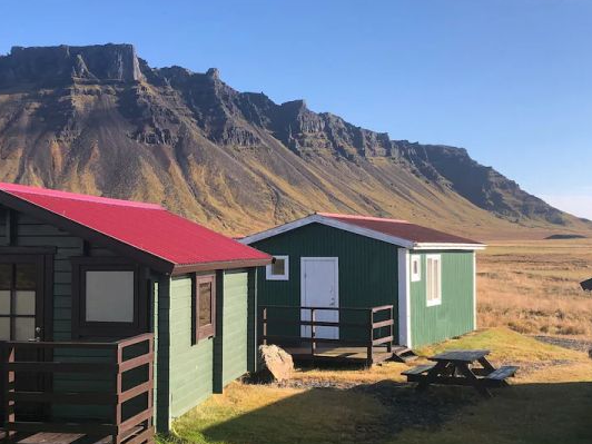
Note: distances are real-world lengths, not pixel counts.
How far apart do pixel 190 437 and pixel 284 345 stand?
902 centimetres

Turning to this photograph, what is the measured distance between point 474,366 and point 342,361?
3120 millimetres

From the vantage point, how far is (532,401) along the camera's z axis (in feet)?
43.7

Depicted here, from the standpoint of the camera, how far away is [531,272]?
198ft

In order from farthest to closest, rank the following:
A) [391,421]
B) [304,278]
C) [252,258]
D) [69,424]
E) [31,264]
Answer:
[304,278]
[252,258]
[391,421]
[31,264]
[69,424]

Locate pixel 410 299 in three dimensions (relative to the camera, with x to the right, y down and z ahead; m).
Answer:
(3.05, 2.11, 19.08)

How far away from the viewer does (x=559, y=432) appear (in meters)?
11.2

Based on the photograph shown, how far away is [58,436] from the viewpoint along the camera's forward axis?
8.30 meters

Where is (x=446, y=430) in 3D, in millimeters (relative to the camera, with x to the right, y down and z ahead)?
(2364, 3275, 11076)

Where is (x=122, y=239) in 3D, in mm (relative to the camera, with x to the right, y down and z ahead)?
(-2334, 242, 9371)

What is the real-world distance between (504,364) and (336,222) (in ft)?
18.5

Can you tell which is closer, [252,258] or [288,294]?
[252,258]

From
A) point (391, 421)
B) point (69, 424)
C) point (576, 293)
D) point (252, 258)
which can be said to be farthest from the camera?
point (576, 293)

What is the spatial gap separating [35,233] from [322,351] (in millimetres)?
9479

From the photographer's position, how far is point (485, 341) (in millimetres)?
21478

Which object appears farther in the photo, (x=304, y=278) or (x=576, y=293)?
(x=576, y=293)

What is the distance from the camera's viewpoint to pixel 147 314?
31.2ft

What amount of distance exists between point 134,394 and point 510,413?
274 inches

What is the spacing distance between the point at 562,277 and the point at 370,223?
37254 millimetres

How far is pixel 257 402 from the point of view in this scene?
12197 mm

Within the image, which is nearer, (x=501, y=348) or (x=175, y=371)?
(x=175, y=371)

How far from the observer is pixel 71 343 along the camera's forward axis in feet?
27.2

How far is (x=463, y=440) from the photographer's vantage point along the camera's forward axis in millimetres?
10450
